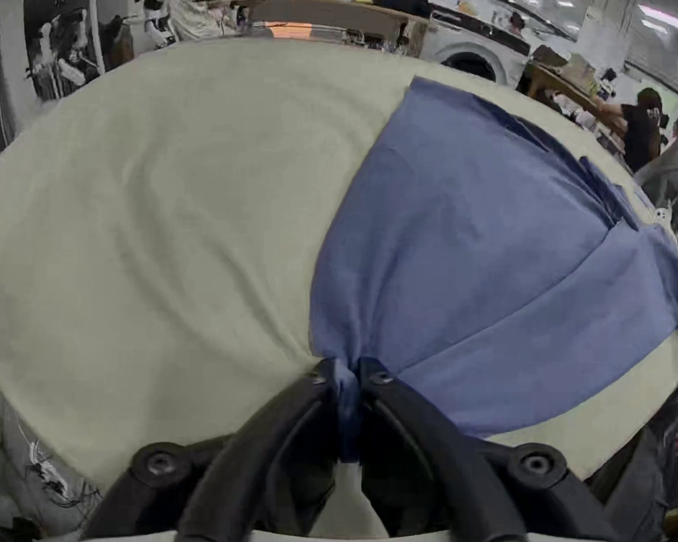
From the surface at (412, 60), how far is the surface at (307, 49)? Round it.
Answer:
~35 cm
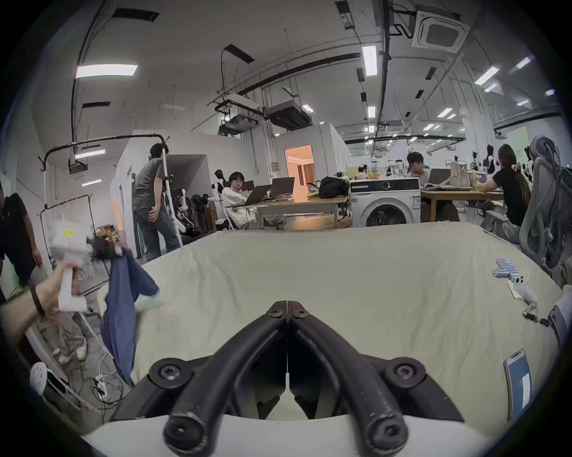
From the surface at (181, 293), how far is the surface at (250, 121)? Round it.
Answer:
~622 cm
